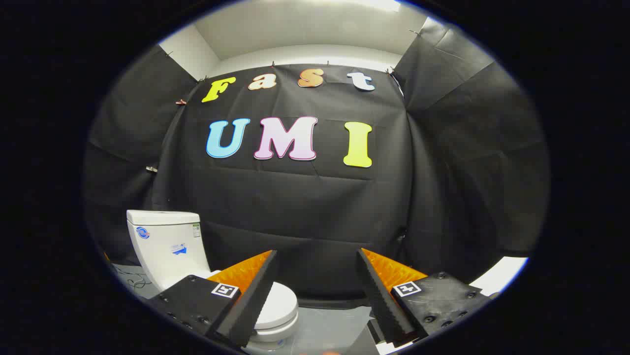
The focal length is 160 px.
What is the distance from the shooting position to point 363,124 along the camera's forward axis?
34.86 inches

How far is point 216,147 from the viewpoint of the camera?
2.978 feet

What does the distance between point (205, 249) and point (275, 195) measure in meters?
0.629

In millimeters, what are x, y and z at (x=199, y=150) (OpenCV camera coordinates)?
(-873, -282, 915)

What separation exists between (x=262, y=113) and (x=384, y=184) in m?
0.932

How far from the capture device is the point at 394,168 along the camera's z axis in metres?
0.807

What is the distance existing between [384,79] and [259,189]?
133.0 centimetres

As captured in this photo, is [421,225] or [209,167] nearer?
[421,225]

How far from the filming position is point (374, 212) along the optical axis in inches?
30.20

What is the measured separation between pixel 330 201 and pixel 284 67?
141.5 centimetres

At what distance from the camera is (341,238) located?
74.2cm

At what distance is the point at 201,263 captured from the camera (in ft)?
1.471

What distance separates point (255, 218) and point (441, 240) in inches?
35.97

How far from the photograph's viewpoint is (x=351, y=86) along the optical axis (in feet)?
3.247

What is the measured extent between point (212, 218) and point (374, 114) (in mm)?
1241

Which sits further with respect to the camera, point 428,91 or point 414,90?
point 414,90

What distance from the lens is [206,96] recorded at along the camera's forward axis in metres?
1.068

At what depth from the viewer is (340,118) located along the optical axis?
91.2 cm

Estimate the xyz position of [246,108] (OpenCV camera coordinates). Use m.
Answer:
(-0.540, -0.641, 0.982)

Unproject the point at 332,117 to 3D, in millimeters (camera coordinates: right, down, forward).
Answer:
(80, -469, 917)

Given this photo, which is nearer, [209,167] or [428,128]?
[428,128]
